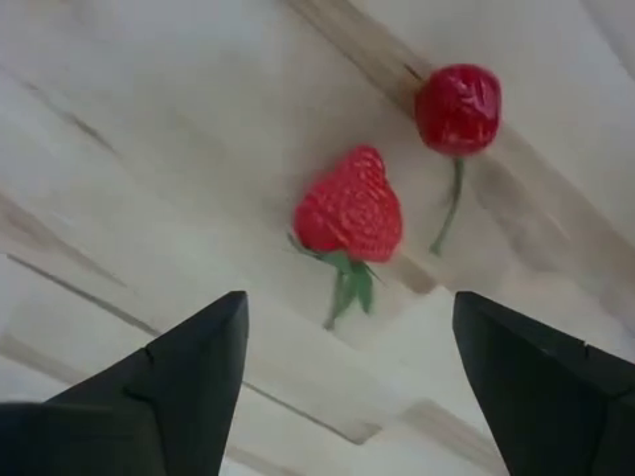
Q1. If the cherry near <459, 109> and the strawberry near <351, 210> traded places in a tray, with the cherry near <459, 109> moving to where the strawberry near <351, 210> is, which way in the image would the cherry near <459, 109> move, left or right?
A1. left

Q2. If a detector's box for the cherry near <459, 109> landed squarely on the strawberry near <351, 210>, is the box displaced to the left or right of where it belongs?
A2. left

